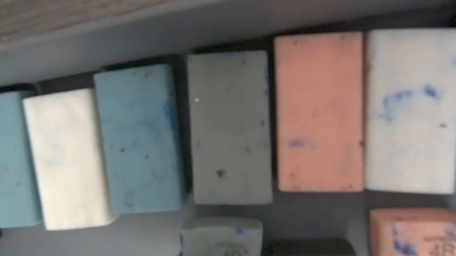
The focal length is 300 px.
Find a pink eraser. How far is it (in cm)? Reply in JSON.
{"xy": [317, 61], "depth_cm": 8.8}
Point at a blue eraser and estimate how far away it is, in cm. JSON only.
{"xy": [136, 100], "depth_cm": 9.7}
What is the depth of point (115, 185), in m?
0.100
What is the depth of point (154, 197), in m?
0.099
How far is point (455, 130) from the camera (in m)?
0.085
